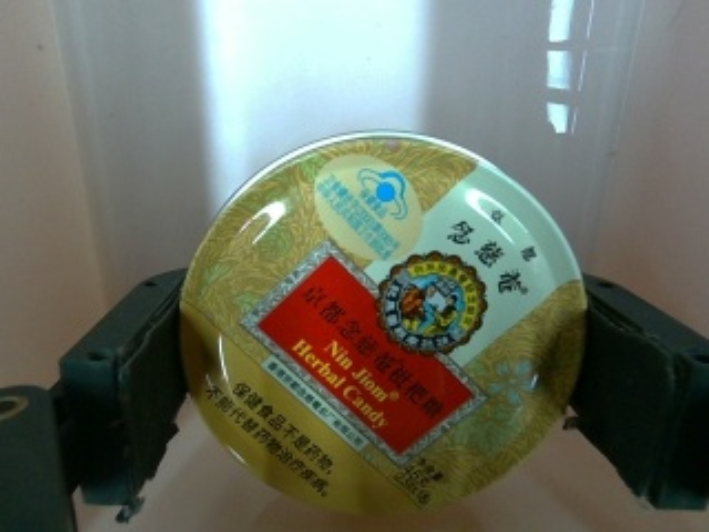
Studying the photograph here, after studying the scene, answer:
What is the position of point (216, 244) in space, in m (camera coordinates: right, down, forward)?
(-0.020, -0.003, 0.070)

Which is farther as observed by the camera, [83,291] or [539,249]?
[83,291]

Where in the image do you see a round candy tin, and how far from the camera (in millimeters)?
[379,322], 70 millimeters

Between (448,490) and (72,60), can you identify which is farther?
(72,60)

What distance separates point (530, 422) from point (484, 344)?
0.053 ft

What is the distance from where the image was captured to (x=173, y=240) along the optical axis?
0.134 meters

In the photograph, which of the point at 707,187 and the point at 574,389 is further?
the point at 707,187

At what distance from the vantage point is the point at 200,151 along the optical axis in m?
0.126

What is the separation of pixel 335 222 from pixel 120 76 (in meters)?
0.088

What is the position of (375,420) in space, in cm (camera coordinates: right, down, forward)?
(0.3, 2.3, 7.3)

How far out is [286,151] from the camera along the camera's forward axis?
0.128m

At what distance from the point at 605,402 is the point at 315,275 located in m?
0.049

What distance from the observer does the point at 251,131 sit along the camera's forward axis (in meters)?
0.125

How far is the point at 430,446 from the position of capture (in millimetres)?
75

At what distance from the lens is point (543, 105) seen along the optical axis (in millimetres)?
127

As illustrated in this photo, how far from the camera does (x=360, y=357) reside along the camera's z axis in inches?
2.79

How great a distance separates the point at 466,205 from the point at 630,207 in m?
0.095

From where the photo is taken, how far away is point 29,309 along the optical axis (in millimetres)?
139
